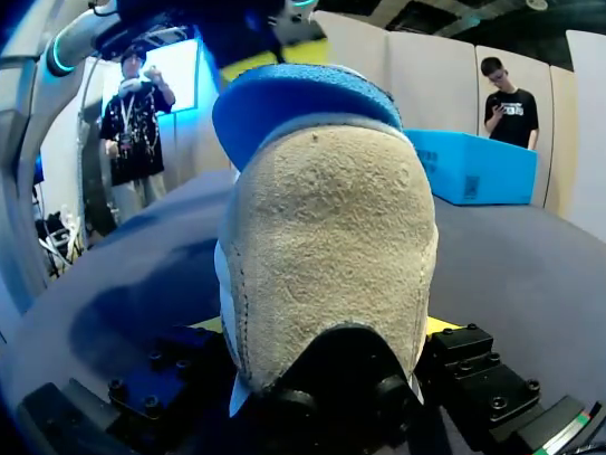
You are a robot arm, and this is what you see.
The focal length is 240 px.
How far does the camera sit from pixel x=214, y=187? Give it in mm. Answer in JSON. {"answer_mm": 573}
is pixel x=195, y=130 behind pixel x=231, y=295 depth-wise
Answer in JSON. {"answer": true}
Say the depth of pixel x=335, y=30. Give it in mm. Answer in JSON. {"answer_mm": 1275}
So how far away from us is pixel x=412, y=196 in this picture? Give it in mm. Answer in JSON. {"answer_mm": 66}
